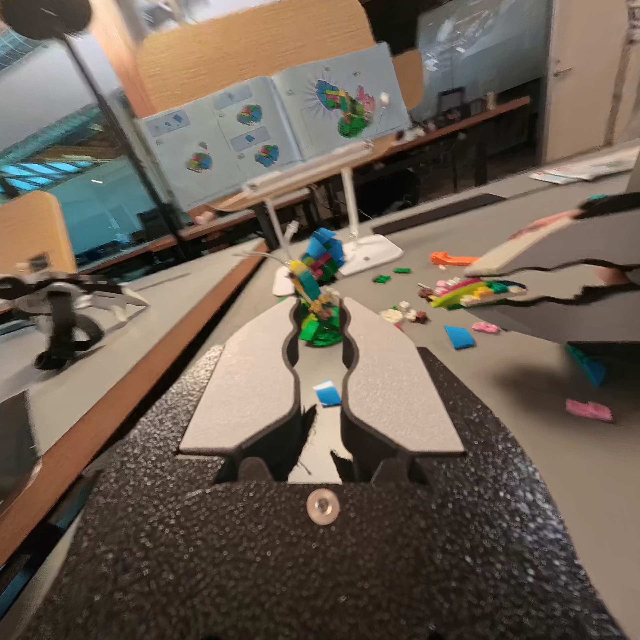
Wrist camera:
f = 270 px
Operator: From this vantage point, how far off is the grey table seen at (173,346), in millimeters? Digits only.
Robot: 331
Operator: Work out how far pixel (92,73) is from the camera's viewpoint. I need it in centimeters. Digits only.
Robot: 296.2
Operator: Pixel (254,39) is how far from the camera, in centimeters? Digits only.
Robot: 37.8
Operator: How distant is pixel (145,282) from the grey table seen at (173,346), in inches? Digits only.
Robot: 20.0
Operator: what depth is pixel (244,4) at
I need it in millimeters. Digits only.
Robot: 2815
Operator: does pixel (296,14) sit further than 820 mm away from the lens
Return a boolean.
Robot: False
